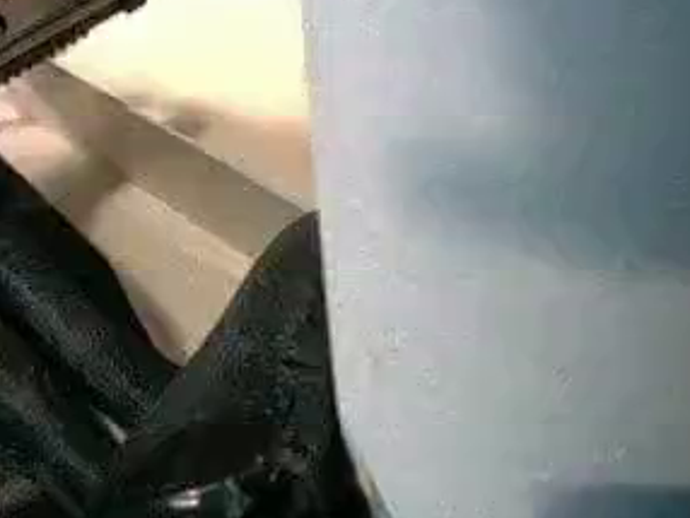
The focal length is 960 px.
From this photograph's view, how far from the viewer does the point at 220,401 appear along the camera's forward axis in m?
0.074

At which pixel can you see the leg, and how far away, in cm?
[688, 97], 4.3 cm

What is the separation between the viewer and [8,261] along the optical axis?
0.206m

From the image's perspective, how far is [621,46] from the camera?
43mm

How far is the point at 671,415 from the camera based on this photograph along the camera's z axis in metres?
0.055

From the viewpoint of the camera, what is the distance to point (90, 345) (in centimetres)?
20.3

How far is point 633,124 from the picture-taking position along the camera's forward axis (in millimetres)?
45

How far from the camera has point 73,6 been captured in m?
0.218

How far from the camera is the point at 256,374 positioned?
0.250ft
